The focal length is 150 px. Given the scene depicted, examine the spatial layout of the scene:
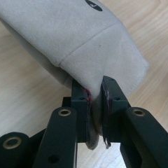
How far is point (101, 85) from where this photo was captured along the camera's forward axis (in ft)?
0.324

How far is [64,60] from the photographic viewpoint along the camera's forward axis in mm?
90

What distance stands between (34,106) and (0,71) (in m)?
0.069

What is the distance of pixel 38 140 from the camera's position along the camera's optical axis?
2.57 inches

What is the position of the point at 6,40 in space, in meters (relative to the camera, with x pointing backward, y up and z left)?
(-0.225, 0.066, 0.118)

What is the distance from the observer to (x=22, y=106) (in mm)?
186

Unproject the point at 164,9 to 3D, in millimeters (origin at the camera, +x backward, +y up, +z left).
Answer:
(-324, 157, -169)

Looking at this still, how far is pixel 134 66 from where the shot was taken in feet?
0.390

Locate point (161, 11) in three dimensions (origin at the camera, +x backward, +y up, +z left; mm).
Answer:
(-320, 151, -162)

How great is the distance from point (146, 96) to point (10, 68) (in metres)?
0.197

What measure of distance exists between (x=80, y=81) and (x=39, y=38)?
0.035 meters

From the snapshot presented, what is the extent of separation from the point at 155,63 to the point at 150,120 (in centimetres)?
21.5

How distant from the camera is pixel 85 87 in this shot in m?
0.095

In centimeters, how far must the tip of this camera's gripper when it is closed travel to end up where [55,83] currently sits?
10.5

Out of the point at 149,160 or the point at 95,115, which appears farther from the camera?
the point at 95,115

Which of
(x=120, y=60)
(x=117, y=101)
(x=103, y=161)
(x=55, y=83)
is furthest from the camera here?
(x=55, y=83)

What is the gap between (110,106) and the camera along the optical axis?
0.079 meters

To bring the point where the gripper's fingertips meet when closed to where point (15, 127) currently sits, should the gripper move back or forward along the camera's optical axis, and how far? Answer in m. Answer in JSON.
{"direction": "forward", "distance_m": 0.060}

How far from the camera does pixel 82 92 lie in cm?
8.9

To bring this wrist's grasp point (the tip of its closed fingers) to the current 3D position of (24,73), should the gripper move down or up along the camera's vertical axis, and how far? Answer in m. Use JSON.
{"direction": "up", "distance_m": 0.022}

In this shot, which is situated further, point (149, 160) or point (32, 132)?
point (32, 132)

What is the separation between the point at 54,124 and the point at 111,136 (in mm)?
35

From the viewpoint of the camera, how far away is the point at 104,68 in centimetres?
10.6

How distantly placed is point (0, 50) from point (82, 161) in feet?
0.615

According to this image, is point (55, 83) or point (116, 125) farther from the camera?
point (55, 83)

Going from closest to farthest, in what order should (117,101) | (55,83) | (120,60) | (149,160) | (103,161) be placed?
(149,160)
(117,101)
(120,60)
(103,161)
(55,83)

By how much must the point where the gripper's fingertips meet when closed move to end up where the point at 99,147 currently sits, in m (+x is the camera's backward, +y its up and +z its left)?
(-0.067, -0.069, -0.013)
